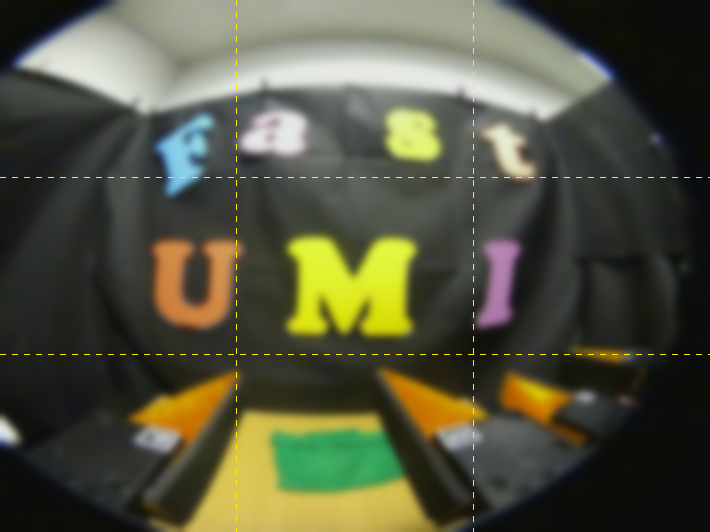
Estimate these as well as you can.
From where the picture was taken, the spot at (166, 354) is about 19.3 in away.
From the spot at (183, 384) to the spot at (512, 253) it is 43.5 in.
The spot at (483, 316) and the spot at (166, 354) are 37.3 in apart.
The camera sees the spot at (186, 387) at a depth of 19.7 in.
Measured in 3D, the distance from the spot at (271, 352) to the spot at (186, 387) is 13.5 in.
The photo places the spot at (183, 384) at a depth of 19.6 in.
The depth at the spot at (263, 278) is 21.4 in.
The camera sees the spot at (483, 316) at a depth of 24.1 in.
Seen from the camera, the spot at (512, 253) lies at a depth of 23.8 in.
